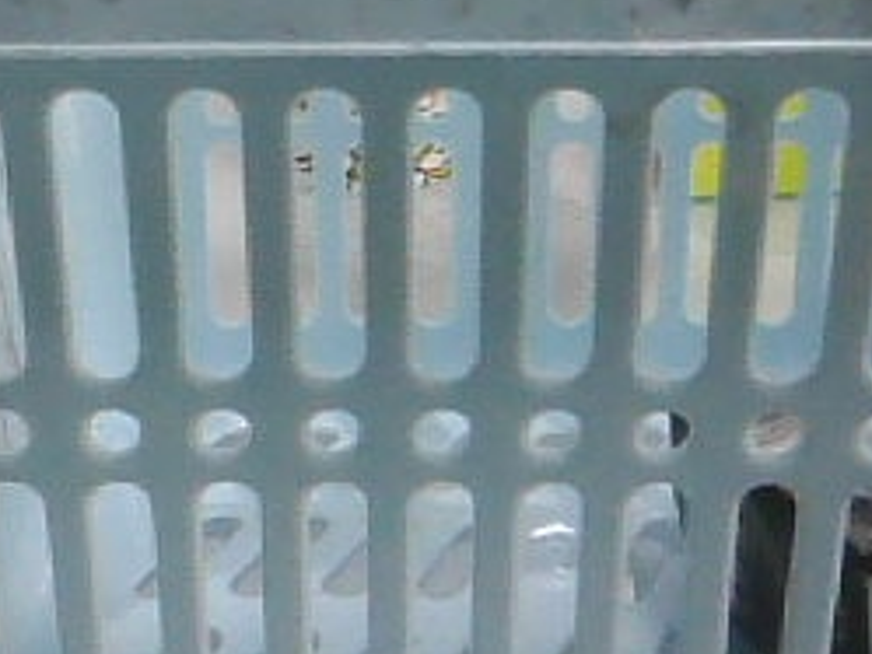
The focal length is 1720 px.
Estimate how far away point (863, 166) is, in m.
0.27
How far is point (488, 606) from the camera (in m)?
0.31
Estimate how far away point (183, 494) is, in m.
0.30
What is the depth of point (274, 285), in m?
0.28
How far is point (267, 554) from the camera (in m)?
0.31
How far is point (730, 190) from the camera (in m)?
0.27
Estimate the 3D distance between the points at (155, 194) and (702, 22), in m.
0.09
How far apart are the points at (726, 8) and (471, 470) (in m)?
0.10
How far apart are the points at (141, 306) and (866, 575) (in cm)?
14.1
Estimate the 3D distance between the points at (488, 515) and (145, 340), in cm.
6.8
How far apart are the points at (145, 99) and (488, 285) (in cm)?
6.3
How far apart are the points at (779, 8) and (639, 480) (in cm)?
9.3
